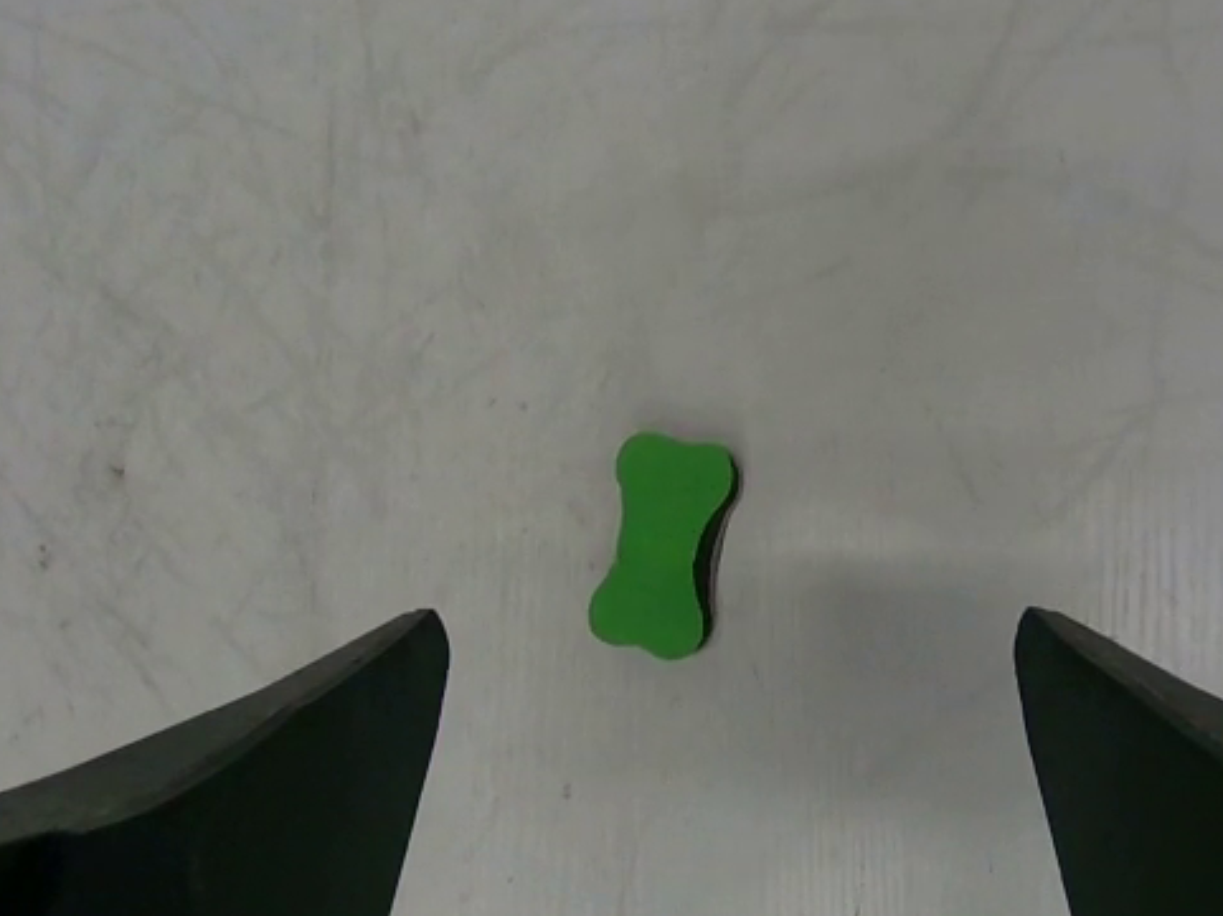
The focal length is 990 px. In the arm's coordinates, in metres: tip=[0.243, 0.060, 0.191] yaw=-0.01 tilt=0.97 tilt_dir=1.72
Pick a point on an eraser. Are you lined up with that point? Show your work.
Eraser: pixel (660, 544)
Going straight down, the gripper lands at: (854, 610)
Offset right in the image ≈ -0.061 m
Offset up in the image ≈ 0.022 m
Image right, in the arm's axes = (cos(yaw), sin(yaw)) = (cos(-0.01), sin(-0.01)) = (1.000, -0.010)
Image up, in the arm's axes = (-sin(yaw), cos(yaw)) = (0.010, 1.000)
Move = offset right × image right + offset up × image up = -0.061 × (1.000, -0.010) + 0.022 × (0.010, 1.000) = (-0.061, 0.023) m
Goal = tip + move = (0.243, 0.060) + (-0.061, 0.023) = (0.182, 0.083) m
Distance to move = √((-0.061)² + 0.023²) = 0.065 m
Lined up (within 0.02 m)? 0.065 ≥ 0.02, so no
